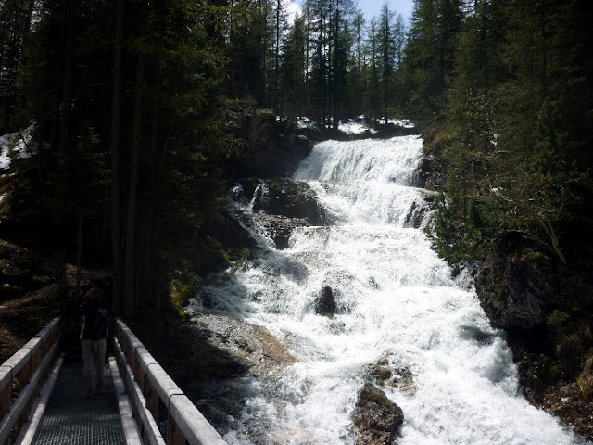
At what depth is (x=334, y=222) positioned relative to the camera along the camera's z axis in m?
30.4

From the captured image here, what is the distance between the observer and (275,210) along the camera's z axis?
105ft

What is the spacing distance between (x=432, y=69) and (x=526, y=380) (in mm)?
37014

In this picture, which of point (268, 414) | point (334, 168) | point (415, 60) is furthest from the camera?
point (415, 60)

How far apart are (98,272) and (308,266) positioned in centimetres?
1130

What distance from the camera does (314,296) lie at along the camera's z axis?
66.1ft

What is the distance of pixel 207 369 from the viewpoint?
1365 centimetres

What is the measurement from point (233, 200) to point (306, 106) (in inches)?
1059

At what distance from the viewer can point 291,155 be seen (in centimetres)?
4241

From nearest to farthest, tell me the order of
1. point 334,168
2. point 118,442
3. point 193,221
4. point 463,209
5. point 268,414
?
1. point 118,442
2. point 268,414
3. point 193,221
4. point 463,209
5. point 334,168

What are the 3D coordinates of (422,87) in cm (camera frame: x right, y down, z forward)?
(1290, -1376, 4322)

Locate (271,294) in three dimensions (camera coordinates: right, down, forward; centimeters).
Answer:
(-127, 357, 2106)

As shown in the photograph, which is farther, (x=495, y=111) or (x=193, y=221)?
(x=495, y=111)

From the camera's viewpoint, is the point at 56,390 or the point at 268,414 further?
the point at 268,414

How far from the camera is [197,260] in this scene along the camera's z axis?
74.9ft

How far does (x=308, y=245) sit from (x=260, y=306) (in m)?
7.07

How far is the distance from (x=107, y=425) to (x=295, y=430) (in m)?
5.98

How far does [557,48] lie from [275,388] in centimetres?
1929

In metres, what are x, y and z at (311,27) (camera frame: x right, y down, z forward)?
(1.97, -25.17, 54.66)

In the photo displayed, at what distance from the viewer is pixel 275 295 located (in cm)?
2098

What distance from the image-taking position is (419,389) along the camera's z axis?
12.5 m

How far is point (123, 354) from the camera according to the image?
8789 mm

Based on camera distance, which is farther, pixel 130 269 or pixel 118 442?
pixel 130 269
